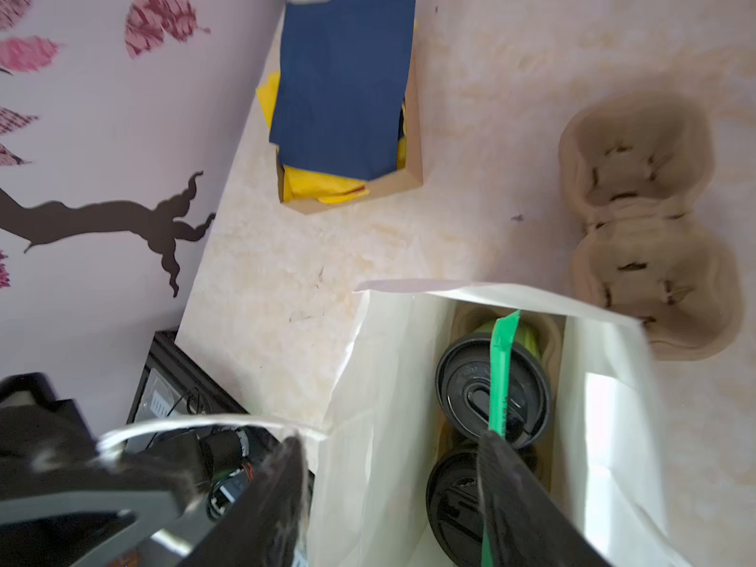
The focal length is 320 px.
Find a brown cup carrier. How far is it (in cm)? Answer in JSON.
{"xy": [652, 268], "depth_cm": 28.7}
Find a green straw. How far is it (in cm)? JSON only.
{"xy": [504, 329], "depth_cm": 19.2}
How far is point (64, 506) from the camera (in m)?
0.111
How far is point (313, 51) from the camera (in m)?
0.452
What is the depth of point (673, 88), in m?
0.321
